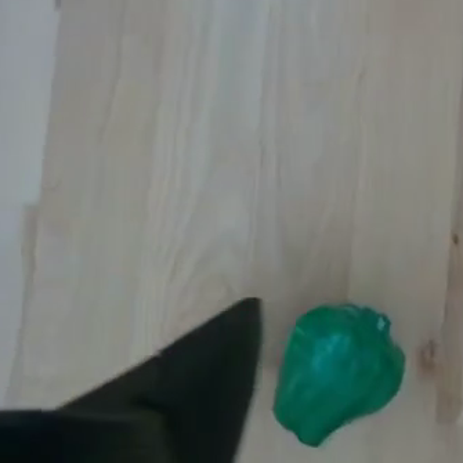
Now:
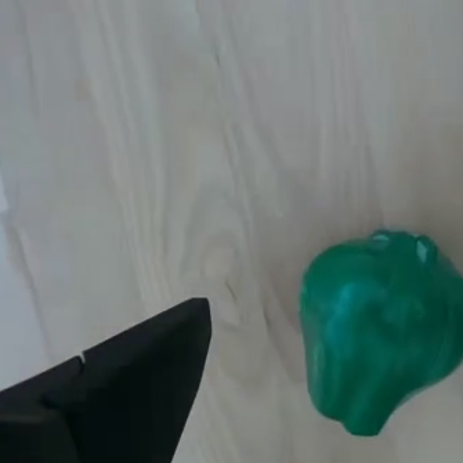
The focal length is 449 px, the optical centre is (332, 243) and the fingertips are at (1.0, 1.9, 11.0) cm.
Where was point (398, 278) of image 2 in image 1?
[366, 337]
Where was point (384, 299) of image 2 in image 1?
[358, 348]
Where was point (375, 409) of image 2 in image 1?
[325, 426]
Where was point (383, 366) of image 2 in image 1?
[345, 395]
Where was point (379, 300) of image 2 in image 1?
[354, 348]
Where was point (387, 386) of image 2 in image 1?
[342, 410]
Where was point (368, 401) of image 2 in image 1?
[324, 419]
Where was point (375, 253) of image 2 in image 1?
[352, 318]
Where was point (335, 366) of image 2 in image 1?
[309, 391]
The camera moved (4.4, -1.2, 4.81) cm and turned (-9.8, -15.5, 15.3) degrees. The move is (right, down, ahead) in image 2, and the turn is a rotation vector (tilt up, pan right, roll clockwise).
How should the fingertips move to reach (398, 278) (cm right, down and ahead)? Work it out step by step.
Same point in image 1: (366, 337)
Lens distortion: small
With the camera's turn undone = (366, 337) rotated by (9.8, 15.5, -15.3) degrees = (506, 233)
Parallax in x = 506 - 398 = 108 px
Pixels from centre = 506 - 332 = 174 px
Depth = (focal length * move right - pixels from centre * move ahead) / parallax = (449 * 4.4 - 174 * 4.81) / 108 = (1975.6 - 836.94) / 108 = 1138.66 / 108 = 10.5 cm
Right of the camera = (x - centre x) * depth / focal length = (398 - 332) * 10.5 / 449 = 1.5 cm
Down from the camera = (y - centre y) * depth / focal length = (278 - 243) * 10.5 / 449 = 0.8 cm
From the fingertips = (right, down, depth) - fingertips = (1.5, 0.8, 10.5) - (1.0, 1.9, 11.0) = (0.5, -1.1, -0.5) cm
Is that point where the fingertips would close? maybe
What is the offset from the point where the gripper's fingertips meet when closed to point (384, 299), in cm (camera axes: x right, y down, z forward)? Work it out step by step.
Same point in image 1: (358, 348)
Lens distortion: small
With the camera's turn undone = (358, 348) rotated by (9.8, 15.5, -15.3) degrees = (500, 246)
Parallax in x = 500 - 384 = 116 px
Pixels from centre = 500 - 332 = 168 px
Depth = (focal length * move right - pixels from centre * move ahead) / parallax = (449 * 4.4 - 168 * 4.81) / 116 = (1975.6 - 808.08) / 116 = 1167.52 / 116 = 10.1 cm
Right of the camera = (x - centre x) * depth / focal length = (384 - 332) * 10.1 / 449 = 1.2 cm
Down from the camera = (y - centre y) * depth / focal length = (299 - 243) * 10.1 / 449 = 1.3 cm
From the fingertips = (right, down, depth) - fingertips = (1.2, 1.3, 10.1) - (1.0, 1.9, 11.0) = (0.2, -0.6, -0.9) cm
Is that point where the fingertips would close? yes
